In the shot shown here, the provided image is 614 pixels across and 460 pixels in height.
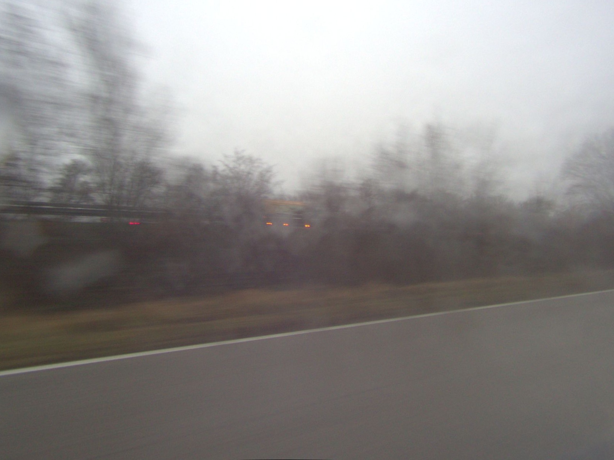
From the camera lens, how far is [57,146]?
8.88m

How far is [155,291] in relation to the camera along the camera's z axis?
9.11 meters

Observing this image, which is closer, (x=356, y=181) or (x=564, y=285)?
(x=564, y=285)

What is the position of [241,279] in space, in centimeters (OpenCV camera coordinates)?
(-184, 131, 1040)

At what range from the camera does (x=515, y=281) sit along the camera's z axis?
12080 millimetres

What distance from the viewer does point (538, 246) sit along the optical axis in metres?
20.7

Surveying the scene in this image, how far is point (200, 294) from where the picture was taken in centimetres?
910

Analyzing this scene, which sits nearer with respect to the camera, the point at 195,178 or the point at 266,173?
the point at 195,178

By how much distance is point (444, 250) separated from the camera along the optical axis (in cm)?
1686

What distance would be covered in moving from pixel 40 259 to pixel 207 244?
4.08 meters

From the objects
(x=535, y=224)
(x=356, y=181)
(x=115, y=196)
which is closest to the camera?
(x=115, y=196)

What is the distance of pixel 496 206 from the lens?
19049 millimetres

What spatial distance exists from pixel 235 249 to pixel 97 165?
4364 mm

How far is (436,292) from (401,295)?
106cm

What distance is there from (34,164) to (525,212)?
75.4ft

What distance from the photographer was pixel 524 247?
19298 mm

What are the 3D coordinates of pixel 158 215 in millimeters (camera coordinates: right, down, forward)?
(-4100, -375, 10197)

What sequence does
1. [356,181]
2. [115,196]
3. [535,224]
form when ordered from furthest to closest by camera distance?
[535,224], [356,181], [115,196]

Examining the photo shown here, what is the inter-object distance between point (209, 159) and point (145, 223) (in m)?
5.89

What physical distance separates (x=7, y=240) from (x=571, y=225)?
1039 inches

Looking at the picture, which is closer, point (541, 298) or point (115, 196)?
point (541, 298)

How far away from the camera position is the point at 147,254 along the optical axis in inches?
407

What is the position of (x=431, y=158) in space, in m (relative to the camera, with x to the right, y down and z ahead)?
(6.15, -3.41, 19.15)
